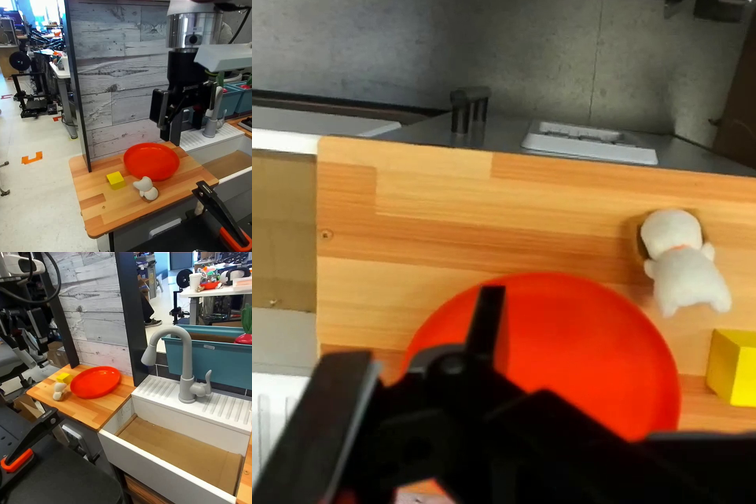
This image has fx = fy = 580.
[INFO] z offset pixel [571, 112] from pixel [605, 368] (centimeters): 56.2
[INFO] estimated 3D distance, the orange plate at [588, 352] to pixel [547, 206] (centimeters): 10.4
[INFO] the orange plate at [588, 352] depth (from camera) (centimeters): 38.5
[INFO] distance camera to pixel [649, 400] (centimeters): 38.7
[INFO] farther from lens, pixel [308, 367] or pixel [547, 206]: pixel [308, 367]
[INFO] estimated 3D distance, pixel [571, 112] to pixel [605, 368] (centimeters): 64.4
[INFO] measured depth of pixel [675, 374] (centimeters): 36.1
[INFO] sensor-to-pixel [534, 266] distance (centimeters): 37.4
